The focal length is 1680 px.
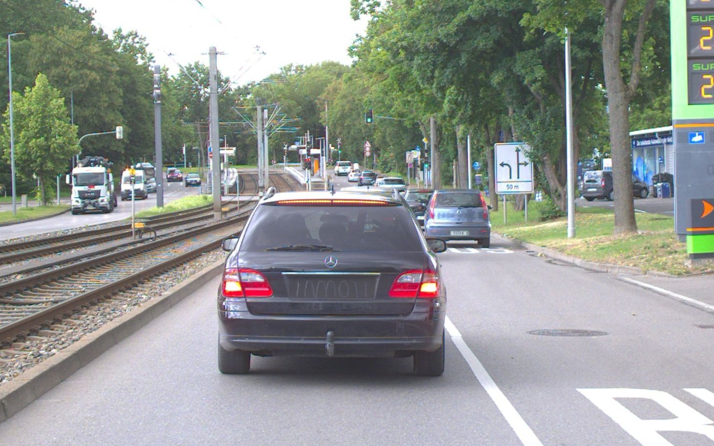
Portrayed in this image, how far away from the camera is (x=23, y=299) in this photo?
2165 cm

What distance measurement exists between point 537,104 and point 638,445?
4308 cm

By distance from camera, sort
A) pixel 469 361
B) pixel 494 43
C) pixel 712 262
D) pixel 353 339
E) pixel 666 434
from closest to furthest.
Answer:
pixel 666 434
pixel 353 339
pixel 469 361
pixel 712 262
pixel 494 43

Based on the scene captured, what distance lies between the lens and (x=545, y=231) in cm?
4721

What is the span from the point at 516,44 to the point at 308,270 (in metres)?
42.0

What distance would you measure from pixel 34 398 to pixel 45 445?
1.53m

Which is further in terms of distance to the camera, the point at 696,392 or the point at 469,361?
the point at 469,361

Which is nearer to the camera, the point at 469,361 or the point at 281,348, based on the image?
the point at 281,348

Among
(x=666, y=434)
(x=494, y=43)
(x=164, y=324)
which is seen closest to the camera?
(x=666, y=434)

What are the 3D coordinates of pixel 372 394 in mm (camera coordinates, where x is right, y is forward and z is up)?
(117, 12248, -1239)

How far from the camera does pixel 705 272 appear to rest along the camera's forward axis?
27.4 meters

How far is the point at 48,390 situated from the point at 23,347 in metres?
3.39

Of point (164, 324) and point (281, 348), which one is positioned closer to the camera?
point (281, 348)

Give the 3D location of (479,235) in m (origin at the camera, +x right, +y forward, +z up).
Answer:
(2.99, 41.23, -0.29)

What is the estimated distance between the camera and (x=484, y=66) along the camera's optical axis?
2076 inches

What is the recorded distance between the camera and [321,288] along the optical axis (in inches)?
482

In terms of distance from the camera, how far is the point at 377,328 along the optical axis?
12057 mm

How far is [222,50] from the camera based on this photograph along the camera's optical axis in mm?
72492

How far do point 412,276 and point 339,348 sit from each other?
73 centimetres

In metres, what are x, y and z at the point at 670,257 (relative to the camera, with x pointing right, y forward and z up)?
(5.46, 29.38, -0.59)

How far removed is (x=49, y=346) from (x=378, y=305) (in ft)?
13.7

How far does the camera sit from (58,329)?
16856mm

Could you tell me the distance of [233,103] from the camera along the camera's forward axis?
7289cm
